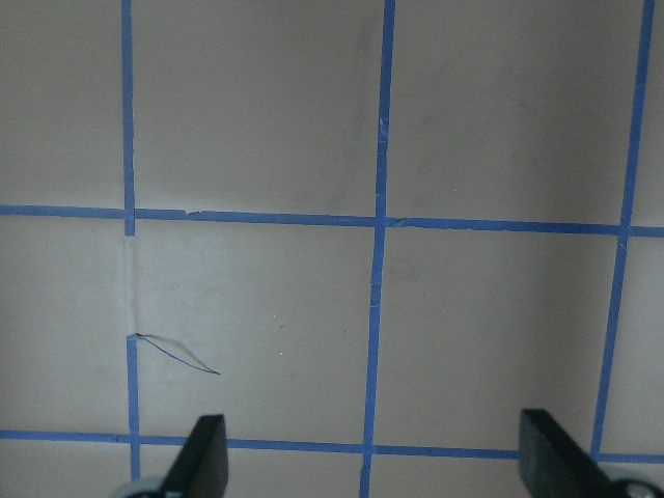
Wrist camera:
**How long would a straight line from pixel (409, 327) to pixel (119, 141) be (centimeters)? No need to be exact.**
34cm

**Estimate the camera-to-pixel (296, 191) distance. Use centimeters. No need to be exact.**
47cm

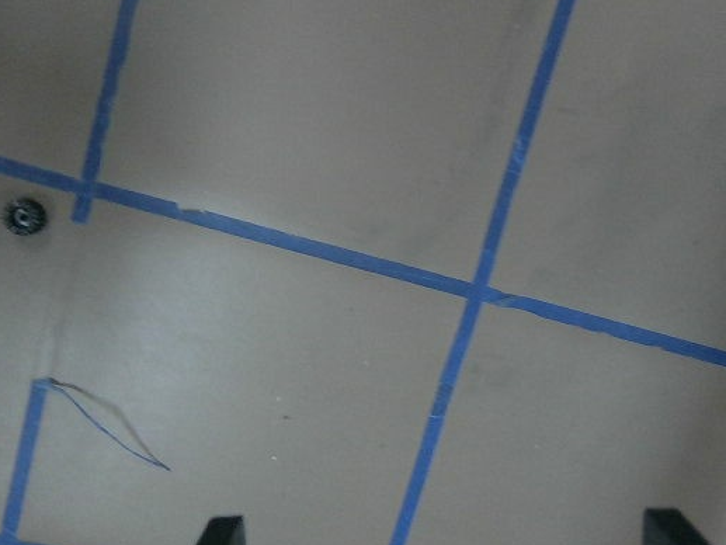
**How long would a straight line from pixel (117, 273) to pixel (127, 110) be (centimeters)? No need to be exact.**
10cm

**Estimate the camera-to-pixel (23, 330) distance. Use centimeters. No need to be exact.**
41cm

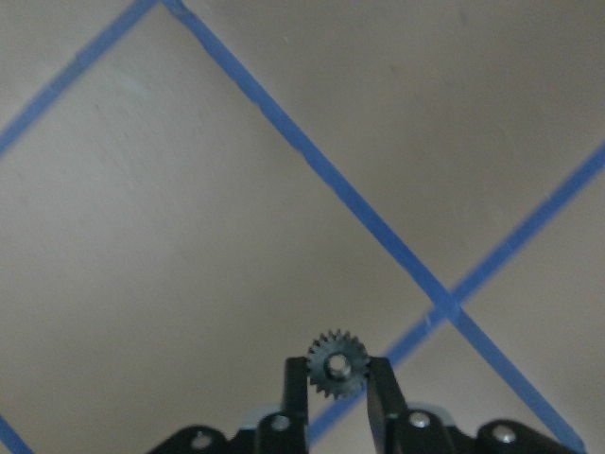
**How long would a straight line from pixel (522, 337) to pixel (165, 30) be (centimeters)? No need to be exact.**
27cm

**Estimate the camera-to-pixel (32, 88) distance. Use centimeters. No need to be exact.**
26cm

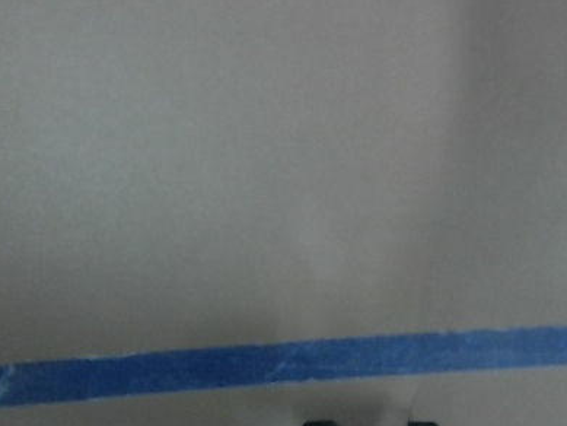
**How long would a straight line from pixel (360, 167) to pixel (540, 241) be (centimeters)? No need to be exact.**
4cm

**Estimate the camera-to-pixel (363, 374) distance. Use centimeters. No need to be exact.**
15cm

